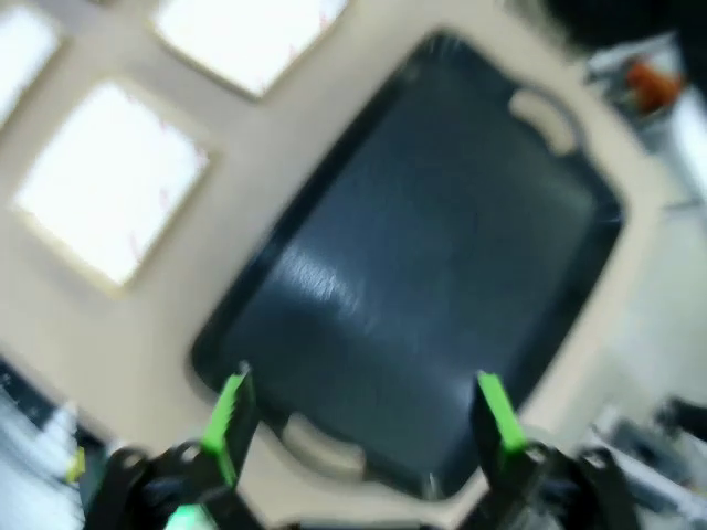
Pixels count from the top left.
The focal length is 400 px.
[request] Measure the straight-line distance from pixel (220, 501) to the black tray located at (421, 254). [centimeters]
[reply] 28.6 cm
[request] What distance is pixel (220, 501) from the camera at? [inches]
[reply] 2.9 in
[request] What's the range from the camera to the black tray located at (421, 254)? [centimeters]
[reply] 33.8 cm
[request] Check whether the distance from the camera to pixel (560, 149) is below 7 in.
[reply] no
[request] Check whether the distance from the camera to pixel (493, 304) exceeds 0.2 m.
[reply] yes
